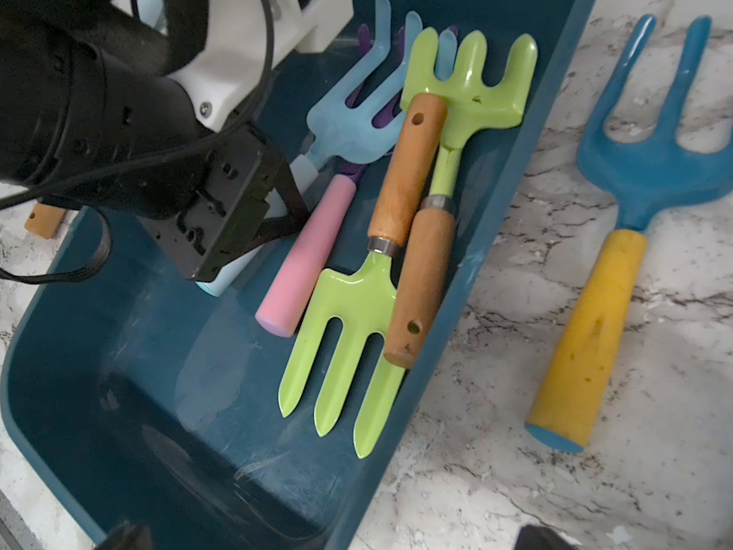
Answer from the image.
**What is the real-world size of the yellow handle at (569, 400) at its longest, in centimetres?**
10.2 cm

